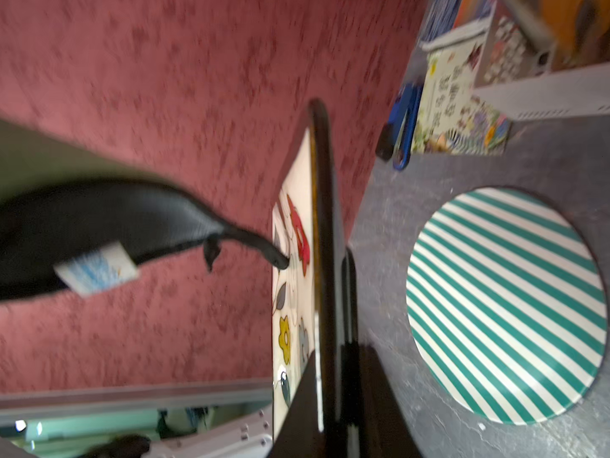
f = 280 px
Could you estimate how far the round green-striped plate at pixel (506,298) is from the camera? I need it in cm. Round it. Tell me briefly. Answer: The round green-striped plate at pixel (506,298) has a depth from the camera of 33 centimetres.
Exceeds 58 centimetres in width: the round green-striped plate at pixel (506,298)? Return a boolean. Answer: False
